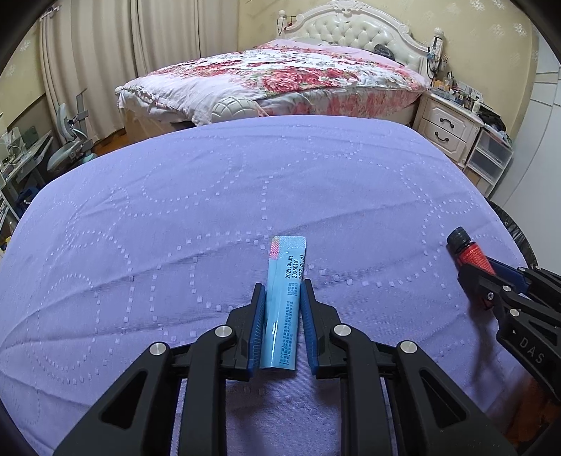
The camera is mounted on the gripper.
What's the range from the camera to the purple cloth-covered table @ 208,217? 164 mm
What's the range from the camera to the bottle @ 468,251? 119 mm
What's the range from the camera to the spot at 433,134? 1259 mm
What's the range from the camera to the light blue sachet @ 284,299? 114 mm
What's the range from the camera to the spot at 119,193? 189 mm
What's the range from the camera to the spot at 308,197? 178 mm
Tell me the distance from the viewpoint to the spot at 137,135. 1318 mm
